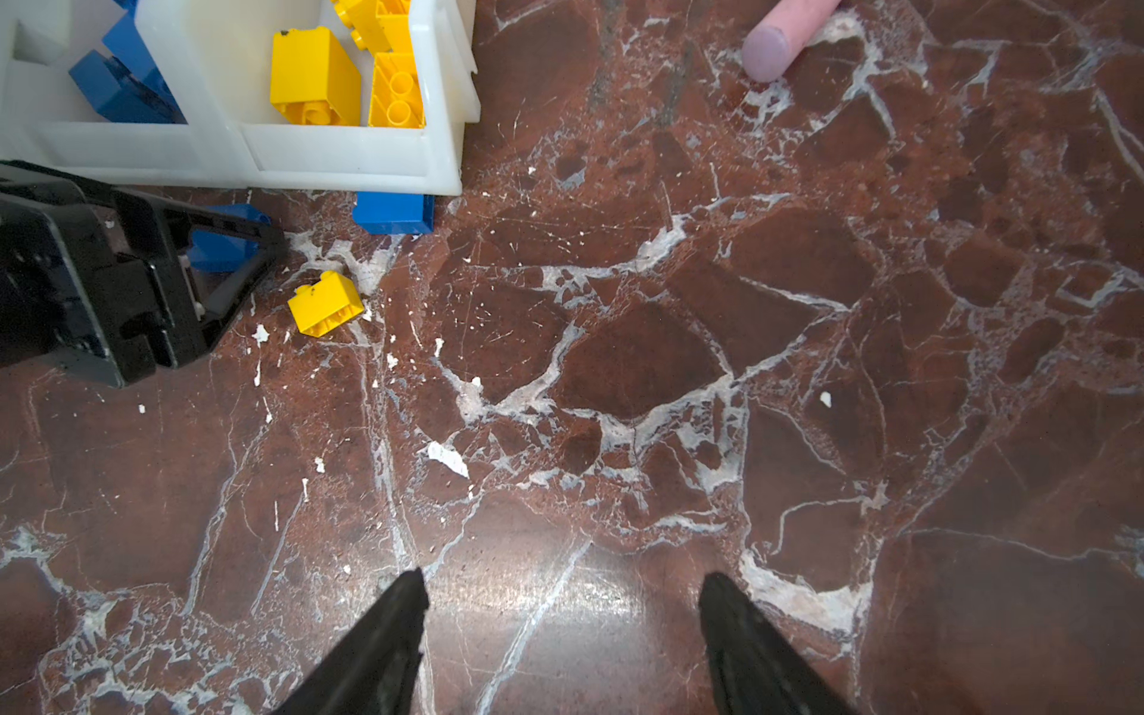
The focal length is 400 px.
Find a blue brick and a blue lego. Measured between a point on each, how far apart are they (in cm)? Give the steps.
Blue brick: at (121, 40), depth ≈ 22.4 cm
Blue lego: at (387, 214), depth ≈ 22.3 cm
Offset across the image ≈ 17.5 cm
Depth offset = 22.4 - 22.3 = 0.1 cm
Distance = sqrt(offset across the image^2 + depth offset^2) = sqrt(17.5^2 + 0.1^2) = 17.5 cm
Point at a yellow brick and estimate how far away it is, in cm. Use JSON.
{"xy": [316, 78], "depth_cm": 21.2}
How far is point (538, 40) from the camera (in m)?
0.243
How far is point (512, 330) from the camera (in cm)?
22.7
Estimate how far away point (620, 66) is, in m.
0.237
